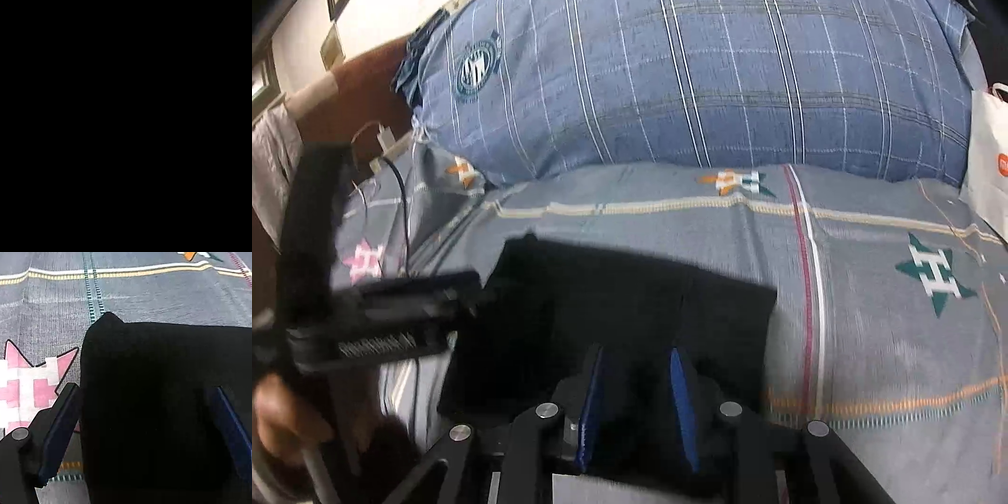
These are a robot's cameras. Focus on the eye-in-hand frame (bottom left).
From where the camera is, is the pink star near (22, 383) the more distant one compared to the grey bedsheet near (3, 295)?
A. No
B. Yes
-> A
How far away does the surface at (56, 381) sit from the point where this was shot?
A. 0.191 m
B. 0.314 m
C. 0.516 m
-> A
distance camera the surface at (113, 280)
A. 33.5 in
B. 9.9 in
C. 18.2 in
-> B
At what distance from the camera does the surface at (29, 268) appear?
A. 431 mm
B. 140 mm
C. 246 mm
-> C
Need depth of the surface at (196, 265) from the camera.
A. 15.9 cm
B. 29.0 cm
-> B
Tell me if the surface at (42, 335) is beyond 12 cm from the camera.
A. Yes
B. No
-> A
